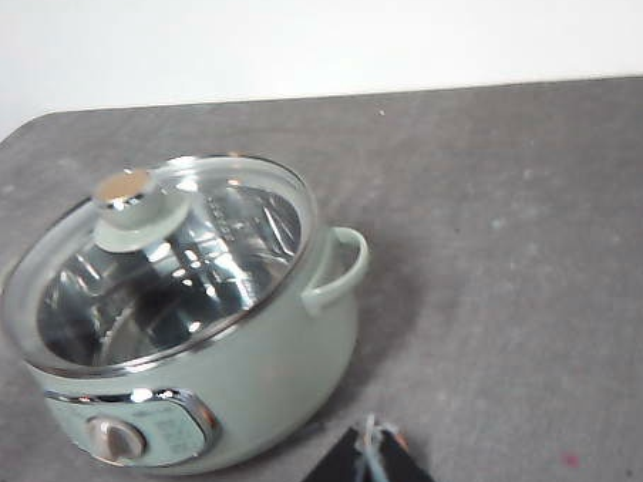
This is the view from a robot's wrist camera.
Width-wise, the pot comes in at 22.6 cm.
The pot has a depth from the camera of 39.2 cm.
